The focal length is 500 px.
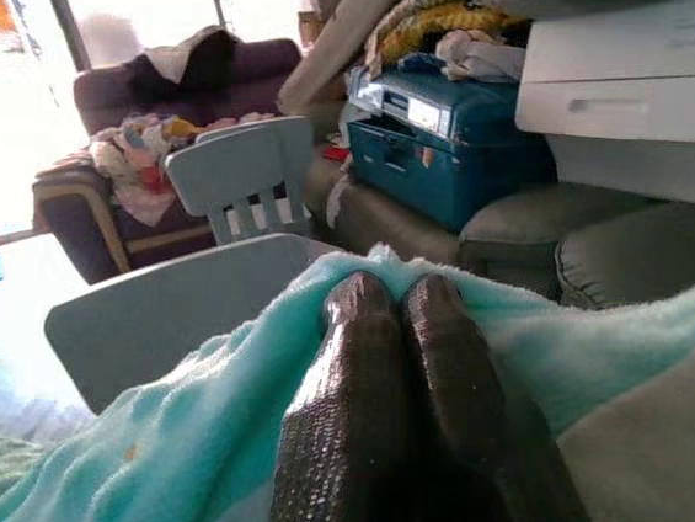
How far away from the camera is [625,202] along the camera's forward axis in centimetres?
85.1

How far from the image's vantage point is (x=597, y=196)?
34.58 inches

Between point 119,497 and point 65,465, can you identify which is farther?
point 65,465

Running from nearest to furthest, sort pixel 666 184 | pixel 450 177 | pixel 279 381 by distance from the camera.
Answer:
pixel 279 381 → pixel 666 184 → pixel 450 177

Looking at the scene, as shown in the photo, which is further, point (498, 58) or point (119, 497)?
point (498, 58)

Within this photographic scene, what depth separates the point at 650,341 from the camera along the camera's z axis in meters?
0.09

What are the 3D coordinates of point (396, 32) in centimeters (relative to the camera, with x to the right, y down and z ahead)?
(12.6, -58.6, 127.8)

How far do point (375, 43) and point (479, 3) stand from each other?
293 millimetres

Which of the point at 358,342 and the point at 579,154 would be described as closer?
the point at 358,342

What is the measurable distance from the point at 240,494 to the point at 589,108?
0.90 m

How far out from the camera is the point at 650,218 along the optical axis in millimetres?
769

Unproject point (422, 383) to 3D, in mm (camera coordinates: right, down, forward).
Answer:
(10, 16, 67)

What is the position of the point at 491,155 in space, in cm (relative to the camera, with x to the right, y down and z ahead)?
(28.3, -20.7, 98.3)

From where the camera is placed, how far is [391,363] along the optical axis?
0.07m

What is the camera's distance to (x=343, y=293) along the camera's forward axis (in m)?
0.09

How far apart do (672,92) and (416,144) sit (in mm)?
519

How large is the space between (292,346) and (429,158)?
1.04 m

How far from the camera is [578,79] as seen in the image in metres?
0.84

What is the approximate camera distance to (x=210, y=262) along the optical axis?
739 mm

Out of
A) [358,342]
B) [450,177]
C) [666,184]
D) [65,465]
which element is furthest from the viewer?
[450,177]

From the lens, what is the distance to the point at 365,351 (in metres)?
0.07

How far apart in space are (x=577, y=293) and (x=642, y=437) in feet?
2.36

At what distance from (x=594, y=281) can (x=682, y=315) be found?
68.2cm
